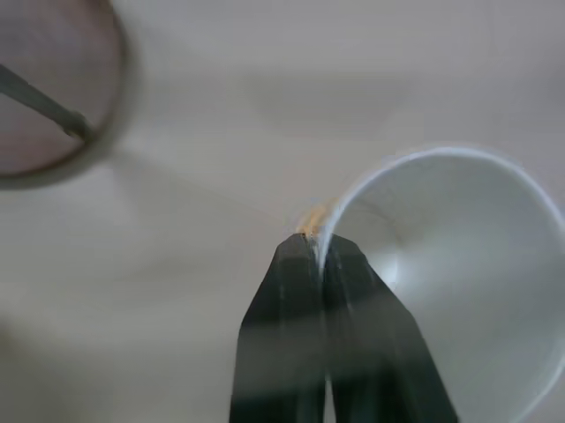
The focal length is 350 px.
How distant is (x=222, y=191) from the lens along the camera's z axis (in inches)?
6.96

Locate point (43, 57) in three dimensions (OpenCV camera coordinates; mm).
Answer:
(-104, -69, 154)

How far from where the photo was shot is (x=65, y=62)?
15.7 centimetres

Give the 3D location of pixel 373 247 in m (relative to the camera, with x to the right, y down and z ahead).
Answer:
(0.040, 0.015, 0.146)

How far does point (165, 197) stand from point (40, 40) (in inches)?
3.45

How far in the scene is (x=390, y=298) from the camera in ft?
0.219

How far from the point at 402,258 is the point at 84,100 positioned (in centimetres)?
15.7

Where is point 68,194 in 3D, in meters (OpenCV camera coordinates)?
(-0.097, -0.008, 0.160)

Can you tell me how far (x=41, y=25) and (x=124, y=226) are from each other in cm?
9.6

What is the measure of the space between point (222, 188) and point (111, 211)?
5.4 cm

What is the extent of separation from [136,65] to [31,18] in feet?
0.150

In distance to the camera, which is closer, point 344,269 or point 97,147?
point 344,269

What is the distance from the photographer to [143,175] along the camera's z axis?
168 mm

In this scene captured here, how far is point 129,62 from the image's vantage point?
16.5 centimetres

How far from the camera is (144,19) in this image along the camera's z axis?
0.543 feet

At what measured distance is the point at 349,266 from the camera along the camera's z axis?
72mm

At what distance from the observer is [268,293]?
0.068m

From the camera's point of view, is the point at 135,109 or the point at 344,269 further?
the point at 135,109

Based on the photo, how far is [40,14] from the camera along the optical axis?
0.153 m
